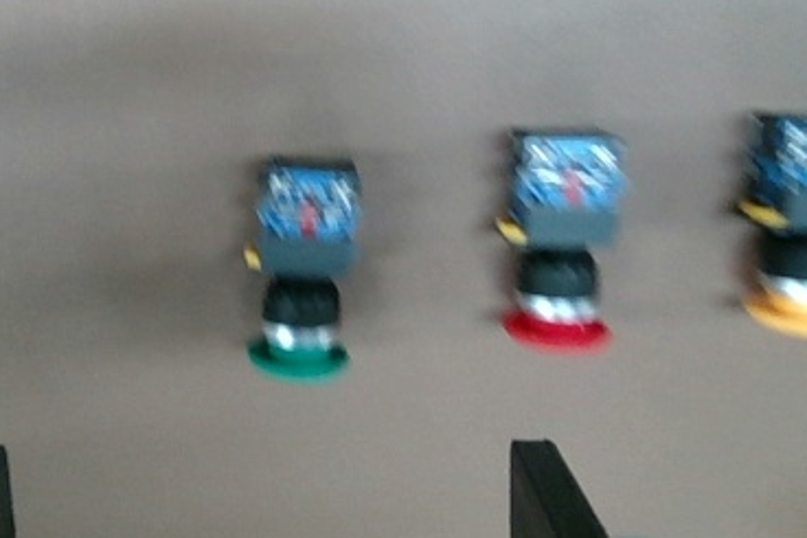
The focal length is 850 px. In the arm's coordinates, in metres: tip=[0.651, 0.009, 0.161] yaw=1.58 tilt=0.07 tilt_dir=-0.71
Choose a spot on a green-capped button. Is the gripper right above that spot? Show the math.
Green-capped button: at (305, 264)
Going straight down, the gripper lands at: (301, 249)
Error right in the image ≈ 0.002 m
Error up in the image ≈ -0.006 m
Image right, in the arm's axes = (cos(yaw), sin(yaw)) = (cos(1.58), sin(1.58)) = (-0.009, 1.000)
Image up, in the arm's axes = (-sin(yaw), cos(yaw)) = (-1.000, -0.009)
Move = error right · image right + error up · image up = 0.002 · (-0.009, 1.000) + (-0.006) · (-1.000, -0.009) = (0.006, 0.002) m
Target = tip + move = (0.651, 0.009) + (0.006, 0.002) = (0.657, 0.011) m
Length of the move = √(0.006² + 0.002²) = 0.006 m
Lined up (within 0.02 m)? 0.006 < 0.02, so yes
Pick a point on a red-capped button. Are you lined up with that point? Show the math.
Red-capped button: at (564, 231)
Going straight down, the gripper lands at: (301, 249)
Error right in the image ≈ 0.092 m
Error up in the image ≈ 0.007 m
Image right, in the arm's axes = (cos(yaw), sin(yaw)) = (cos(1.58), sin(1.58)) = (-0.009, 1.000)
Image up, in the arm's axes = (-sin(yaw), cos(yaw)) = (-1.000, -0.009)
Move = error right · image right + error up · image up = 0.092 · (-0.009, 1.000) + 0.007 · (-1.000, -0.009) = (-0.008, 0.092) m
Target = tip + move = (0.651, 0.009) + (-0.008, 0.092) = (0.643, 0.101) m
Length of the move = √((-0.008)² + 0.092²) = 0.092 m
Lined up (within 0.02 m)? 0.092 ≥ 0.02, so no
